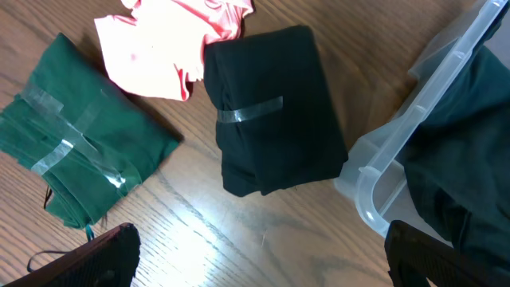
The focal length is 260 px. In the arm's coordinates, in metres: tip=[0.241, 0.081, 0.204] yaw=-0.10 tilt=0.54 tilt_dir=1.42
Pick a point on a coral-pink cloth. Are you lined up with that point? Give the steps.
Coral-pink cloth: pixel (153, 43)
Spot straight below the gripper: (249, 189)
Error right in the picture ≈ -0.112 m
Error up in the picture ≈ 0.161 m
Picture right, in the arm's axes = (cos(yaw), sin(yaw)) = (cos(-0.10), sin(-0.10)) = (0.995, -0.100)
Picture up, in the arm's axes = (-sin(yaw), cos(yaw)) = (0.100, 0.995)
Move = error right × picture right + error up × picture up = -0.112 × (0.995, -0.100) + 0.161 × (0.100, 0.995) = (-0.095, 0.171) m
Target = tip + move = (0.241, 0.081) + (-0.095, 0.171) = (0.146, 0.252) m
Distance to move = √((-0.095)² + 0.171²) = 0.196 m
Lined up (within 0.02 m)? 0.196 ≥ 0.02, so no
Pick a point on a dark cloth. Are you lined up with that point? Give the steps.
Dark cloth: pixel (282, 147)
Spot straight below the gripper: (249, 189)
Error right in the picture ≈ 0.033 m
Error up in the picture ≈ 0.044 m
Picture right, in the arm's axes = (cos(yaw), sin(yaw)) = (cos(-0.10), sin(-0.10)) = (0.995, -0.100)
Picture up, in the arm's axes = (-sin(yaw), cos(yaw)) = (0.100, 0.995)
Move = error right × picture right + error up × picture up = 0.033 × (0.995, -0.100) + 0.044 × (0.100, 0.995) = (0.037, 0.040) m
Target = tip + move = (0.241, 0.081) + (0.037, 0.040) = (0.278, 0.121) m
Distance to move = √(0.037² + 0.040²) = 0.054 m
Lined up (within 0.02 m)? 0.054 ≥ 0.02, so no
